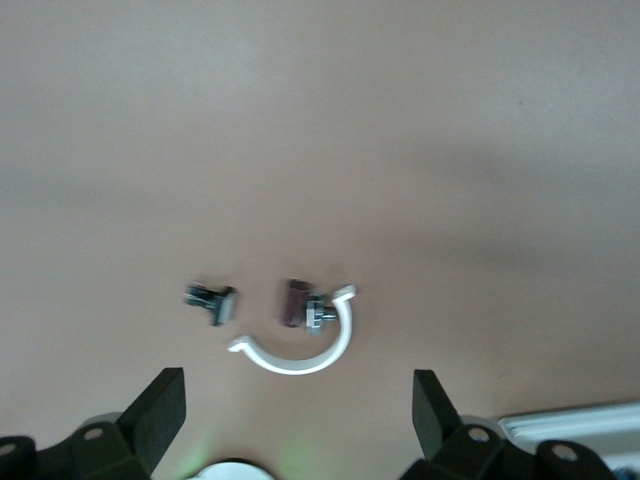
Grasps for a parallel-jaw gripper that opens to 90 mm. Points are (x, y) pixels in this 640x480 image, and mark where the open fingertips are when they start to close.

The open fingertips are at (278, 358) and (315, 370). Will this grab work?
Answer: No

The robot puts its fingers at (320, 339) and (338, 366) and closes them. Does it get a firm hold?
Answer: Yes

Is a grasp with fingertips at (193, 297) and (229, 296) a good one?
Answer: No

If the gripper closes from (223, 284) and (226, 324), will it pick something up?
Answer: Yes

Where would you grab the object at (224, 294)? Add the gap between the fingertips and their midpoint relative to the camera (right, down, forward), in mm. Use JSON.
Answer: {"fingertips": [[209, 325], [216, 278]], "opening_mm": 78, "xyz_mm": [-156, 83, 549]}

